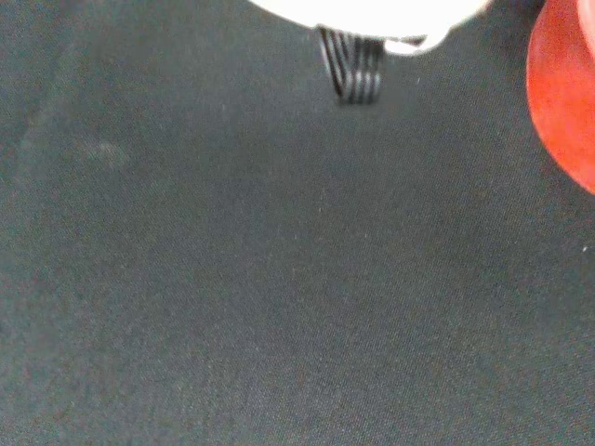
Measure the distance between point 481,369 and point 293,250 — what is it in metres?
0.070

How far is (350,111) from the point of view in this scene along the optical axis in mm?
194

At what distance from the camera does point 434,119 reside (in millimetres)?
191

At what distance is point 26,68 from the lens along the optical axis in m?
0.211

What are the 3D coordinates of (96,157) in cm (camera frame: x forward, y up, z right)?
(20.3, 2.4, -7.2)

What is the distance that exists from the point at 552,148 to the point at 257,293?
0.106 meters

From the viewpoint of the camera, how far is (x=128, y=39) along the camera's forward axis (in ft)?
0.682

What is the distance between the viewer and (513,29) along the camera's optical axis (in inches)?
7.59

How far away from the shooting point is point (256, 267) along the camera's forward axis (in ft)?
0.624

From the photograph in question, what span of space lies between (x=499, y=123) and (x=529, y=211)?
0.101 feet

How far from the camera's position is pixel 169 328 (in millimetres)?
190

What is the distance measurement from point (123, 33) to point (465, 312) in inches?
6.08

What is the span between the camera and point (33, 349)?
0.637ft

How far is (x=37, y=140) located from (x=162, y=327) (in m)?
0.082

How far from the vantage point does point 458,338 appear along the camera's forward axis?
0.180 metres

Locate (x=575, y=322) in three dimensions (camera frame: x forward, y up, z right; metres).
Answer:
(0.177, -0.031, 0.085)

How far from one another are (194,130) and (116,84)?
0.034 meters

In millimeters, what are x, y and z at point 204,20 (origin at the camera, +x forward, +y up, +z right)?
(206, 73, -35)
